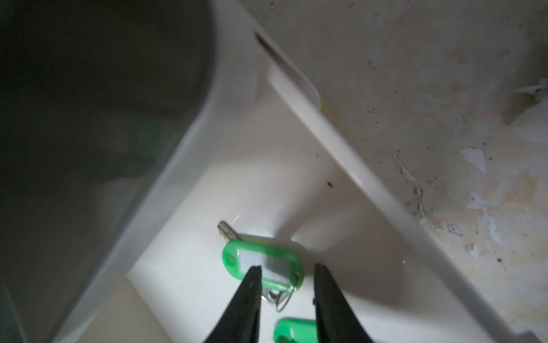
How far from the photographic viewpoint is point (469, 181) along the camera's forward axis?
13.5 cm

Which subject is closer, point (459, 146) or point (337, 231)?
point (337, 231)

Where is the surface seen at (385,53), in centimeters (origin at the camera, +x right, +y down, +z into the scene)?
(7.6, -7.8, 14.1)

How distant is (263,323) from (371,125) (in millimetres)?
147

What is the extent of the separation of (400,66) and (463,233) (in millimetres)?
123

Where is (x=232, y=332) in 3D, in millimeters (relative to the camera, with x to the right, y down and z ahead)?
(-15, 46, 58)

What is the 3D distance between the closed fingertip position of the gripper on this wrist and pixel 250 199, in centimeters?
4.0

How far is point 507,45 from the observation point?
119 millimetres

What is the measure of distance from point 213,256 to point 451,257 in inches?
6.75

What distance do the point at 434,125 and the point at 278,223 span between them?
0.129 meters

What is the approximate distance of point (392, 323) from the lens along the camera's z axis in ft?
0.294

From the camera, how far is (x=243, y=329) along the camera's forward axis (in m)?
0.061

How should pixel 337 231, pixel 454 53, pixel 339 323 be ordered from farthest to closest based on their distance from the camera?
pixel 454 53
pixel 337 231
pixel 339 323

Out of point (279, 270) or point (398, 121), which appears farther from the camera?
point (398, 121)

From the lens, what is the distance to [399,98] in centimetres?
14.2

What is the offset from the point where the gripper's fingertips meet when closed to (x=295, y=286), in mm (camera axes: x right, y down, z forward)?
(6, 7, 5)

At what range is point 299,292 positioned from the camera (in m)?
0.102

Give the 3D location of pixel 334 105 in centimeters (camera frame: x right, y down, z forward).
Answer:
(4.3, -4.8, 15.8)

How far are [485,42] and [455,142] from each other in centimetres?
6.0

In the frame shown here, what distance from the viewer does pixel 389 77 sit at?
0.468ft

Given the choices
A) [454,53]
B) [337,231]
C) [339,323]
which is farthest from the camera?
[454,53]

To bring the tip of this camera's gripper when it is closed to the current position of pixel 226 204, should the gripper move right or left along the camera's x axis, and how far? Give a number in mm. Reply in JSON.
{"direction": "left", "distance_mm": 33}

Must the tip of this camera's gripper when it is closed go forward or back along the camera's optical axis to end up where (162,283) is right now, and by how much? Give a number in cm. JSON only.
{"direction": "forward", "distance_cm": 4.1}

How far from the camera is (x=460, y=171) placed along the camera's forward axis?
13.6 centimetres

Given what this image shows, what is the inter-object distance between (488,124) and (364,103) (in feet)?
0.257

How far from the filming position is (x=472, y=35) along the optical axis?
0.124 m

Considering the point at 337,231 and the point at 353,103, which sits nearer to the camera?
the point at 337,231
